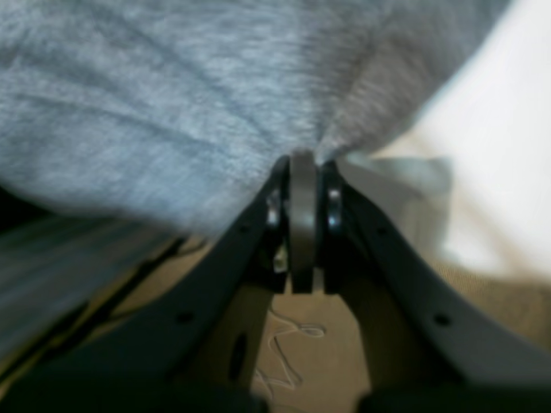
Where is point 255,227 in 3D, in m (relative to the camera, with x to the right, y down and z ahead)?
(-0.005, 0.006, 0.086)

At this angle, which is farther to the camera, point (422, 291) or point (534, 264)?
point (534, 264)

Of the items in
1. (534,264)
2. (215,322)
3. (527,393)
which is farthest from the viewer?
(534,264)

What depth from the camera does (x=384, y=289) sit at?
2.50 inches

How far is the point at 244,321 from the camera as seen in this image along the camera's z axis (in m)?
0.074

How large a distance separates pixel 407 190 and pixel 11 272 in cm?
25.0

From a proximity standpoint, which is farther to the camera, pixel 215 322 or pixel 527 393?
pixel 215 322

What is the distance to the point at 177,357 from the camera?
5.1cm

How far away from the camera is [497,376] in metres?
0.042

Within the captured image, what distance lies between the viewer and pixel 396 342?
0.061 metres

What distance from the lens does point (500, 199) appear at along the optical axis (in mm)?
93

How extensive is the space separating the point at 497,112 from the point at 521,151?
0.55 inches

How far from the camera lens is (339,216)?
8.9 centimetres

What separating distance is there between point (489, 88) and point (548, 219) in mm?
46

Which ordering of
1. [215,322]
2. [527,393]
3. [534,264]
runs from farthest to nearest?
[534,264] > [215,322] > [527,393]

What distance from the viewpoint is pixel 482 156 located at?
0.297 ft

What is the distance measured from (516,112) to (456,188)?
28mm

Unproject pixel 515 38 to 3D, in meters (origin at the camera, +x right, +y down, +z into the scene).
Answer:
(0.065, -0.046, 0.078)

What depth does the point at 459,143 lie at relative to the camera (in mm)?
92

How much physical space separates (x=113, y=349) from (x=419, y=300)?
0.177ft

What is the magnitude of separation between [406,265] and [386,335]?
0.016 m

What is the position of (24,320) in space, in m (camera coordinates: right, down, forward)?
(-0.158, 0.073, 0.219)
